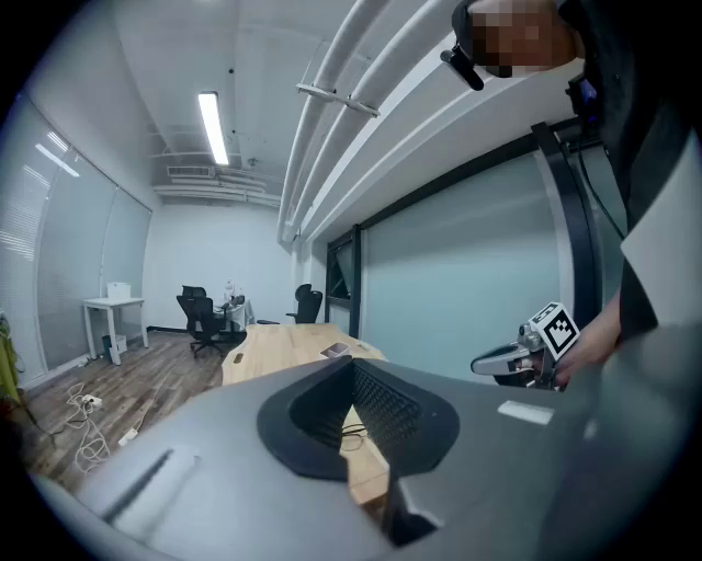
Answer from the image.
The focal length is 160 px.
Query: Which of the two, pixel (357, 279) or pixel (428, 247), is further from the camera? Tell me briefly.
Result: Probably pixel (357, 279).
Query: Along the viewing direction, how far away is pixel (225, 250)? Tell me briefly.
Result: Roughly 3.00m from the viewpoint.
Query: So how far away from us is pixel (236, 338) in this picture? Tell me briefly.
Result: Approximately 2.87m.
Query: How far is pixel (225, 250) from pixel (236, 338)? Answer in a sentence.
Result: I'd say 1.85m.
